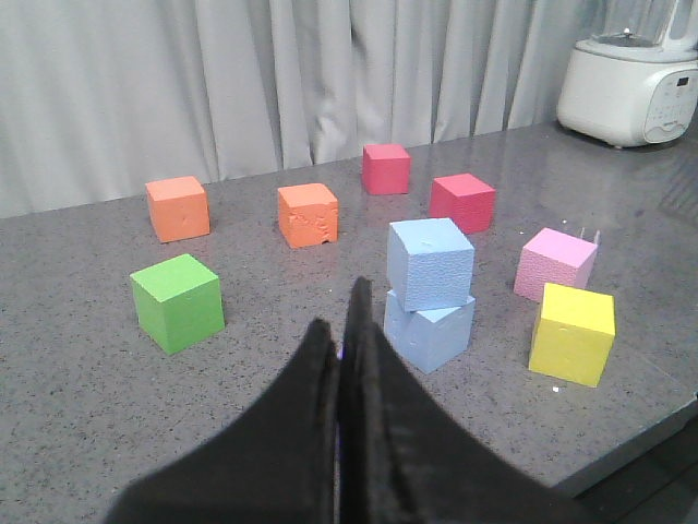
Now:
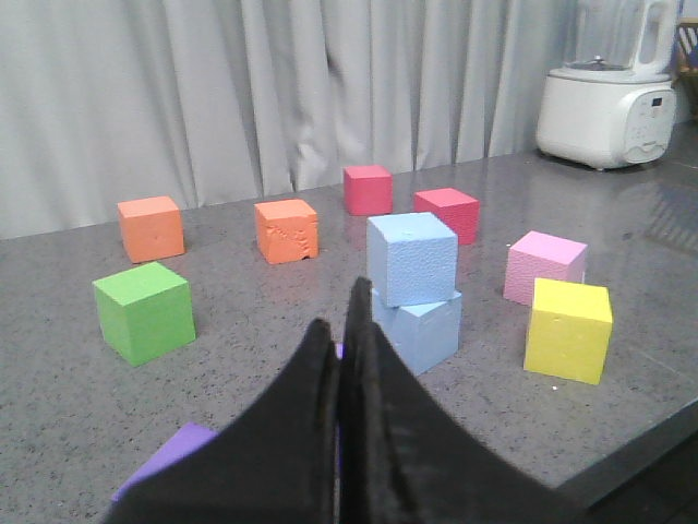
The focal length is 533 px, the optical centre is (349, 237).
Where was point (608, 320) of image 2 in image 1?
[610, 331]
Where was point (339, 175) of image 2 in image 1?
[358, 151]
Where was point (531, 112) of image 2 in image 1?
[554, 83]
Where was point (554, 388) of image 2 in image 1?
[555, 389]
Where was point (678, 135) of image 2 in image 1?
out of view
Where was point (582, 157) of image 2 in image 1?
[602, 135]
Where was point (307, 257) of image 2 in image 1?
[326, 241]
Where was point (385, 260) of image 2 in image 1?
[405, 269]
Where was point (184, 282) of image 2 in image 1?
[215, 277]
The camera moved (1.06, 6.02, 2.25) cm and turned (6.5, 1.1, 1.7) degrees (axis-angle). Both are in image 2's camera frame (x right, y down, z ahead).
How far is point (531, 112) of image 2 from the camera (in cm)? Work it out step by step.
Same point in image 1: (554, 83)
Lens distortion: small
Without the rotation = (554, 83) rotated by (-6.5, -1.1, -1.7) degrees = (534, 142)
Parallax in y = 142 - 112 = 30 px
Pixels from centre = 142 - 237 = -95 px
Depth = (focal length · move down - pixels from centre · move ahead) / parallax = (533 · 6.02 - (-95) · 2.25) / 30 = (3208.66 - (-213.75)) / 30 = 3422.41 / 30 = 114.1 cm
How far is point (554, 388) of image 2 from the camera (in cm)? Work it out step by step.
Same point in image 1: (555, 389)
Lens distortion: small
Without the rotation = (555, 389) rotated by (-6.5, -1.1, -1.7) degrees = (557, 449)
Parallax in y = 449 - 388 = 61 px
Pixels from centre = 449 - 237 = 212 px
Depth = (focal length · move down - pixels from centre · move ahead) / parallax = (533 · 6.02 - 212 · 2.25) / 61 = (3208.66 - 477) / 61 = 2731.66 / 61 = 44.8 cm
